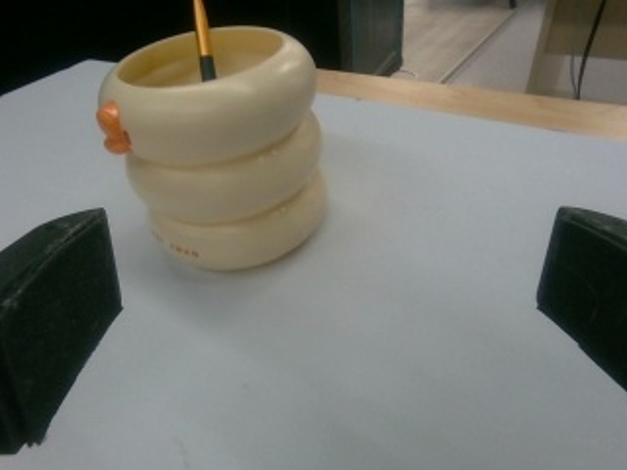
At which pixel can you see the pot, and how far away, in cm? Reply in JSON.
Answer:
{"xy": [220, 147], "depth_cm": 17.5}

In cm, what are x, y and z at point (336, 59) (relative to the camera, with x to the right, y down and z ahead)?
(7.8, -61.3, 148.9)

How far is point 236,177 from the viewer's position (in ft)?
0.61

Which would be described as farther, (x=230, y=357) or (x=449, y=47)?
(x=449, y=47)

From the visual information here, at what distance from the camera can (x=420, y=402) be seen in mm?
163

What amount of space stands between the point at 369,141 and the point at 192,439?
23.2 centimetres

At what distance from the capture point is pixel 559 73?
4.338 ft

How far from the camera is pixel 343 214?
255 millimetres

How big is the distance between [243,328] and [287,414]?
0.157 ft

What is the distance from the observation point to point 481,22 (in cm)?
263.0

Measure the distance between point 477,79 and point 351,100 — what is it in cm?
188.9

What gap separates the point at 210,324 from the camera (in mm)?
201

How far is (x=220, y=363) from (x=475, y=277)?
12.6 cm

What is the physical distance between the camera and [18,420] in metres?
0.06

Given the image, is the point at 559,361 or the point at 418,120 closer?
the point at 559,361

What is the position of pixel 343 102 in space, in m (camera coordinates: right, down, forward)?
(0.026, -0.115, 0.371)

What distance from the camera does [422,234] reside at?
236mm

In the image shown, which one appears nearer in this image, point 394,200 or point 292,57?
point 292,57
